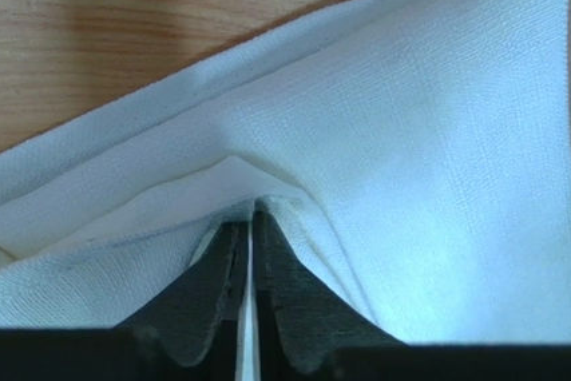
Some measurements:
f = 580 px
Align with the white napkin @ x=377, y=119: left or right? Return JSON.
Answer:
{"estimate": "right"}
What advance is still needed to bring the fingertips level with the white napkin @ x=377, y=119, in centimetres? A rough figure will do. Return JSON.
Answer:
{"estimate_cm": 1}
